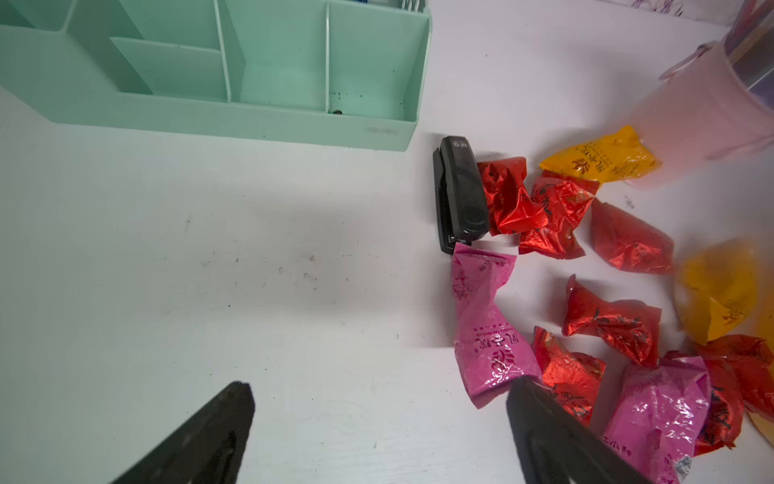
Prompt: Let's figure out how wide the black stapler near (460, 200) is.
Response: Approx. 4.8 cm

Prompt: Out of the pink tea bag near (493, 351) and the black stapler near (460, 200), which is closer in?
Response: The pink tea bag

Prompt: What's the overall length of the black stapler near (460, 200)?
Response: Approx. 9.9 cm

Prompt: What depth would a depth sensor at the camera report for the mint-green file organiser near (256, 69)?
Response: Approx. 25.1 cm

